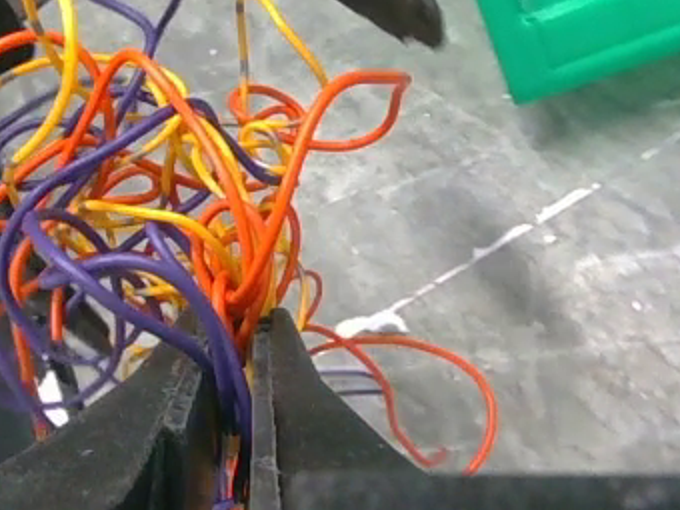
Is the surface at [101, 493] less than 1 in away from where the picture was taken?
no

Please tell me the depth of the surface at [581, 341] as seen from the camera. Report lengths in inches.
The surface at [581, 341] lies at roughly 11.7 in from the camera.

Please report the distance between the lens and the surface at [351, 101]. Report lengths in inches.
The surface at [351, 101] appears at a camera distance of 14.0 in.

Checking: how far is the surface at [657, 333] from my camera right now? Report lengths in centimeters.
The surface at [657, 333] lies at roughly 29.0 cm from the camera.

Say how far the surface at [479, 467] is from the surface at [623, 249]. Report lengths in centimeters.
The 3D distance between the surface at [479, 467] and the surface at [623, 249] comes to 8.8 cm.

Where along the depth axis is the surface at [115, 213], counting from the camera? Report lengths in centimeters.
From where the picture was taken, the surface at [115, 213] is about 14.3 cm away.

